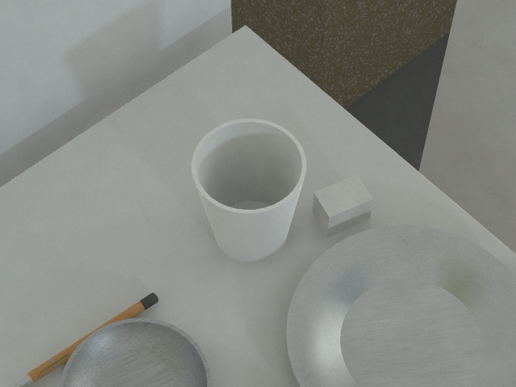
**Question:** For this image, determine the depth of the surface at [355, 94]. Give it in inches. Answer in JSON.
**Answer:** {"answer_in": 78.4}

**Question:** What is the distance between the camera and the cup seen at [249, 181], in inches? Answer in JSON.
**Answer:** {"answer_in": 30.3}

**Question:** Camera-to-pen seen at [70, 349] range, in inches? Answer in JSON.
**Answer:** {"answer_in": 28.2}

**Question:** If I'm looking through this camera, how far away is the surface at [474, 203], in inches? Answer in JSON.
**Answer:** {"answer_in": 56.8}

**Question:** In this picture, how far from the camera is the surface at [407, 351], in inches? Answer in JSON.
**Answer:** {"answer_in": 28.2}

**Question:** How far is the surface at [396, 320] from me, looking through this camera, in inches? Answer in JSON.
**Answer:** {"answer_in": 28.7}

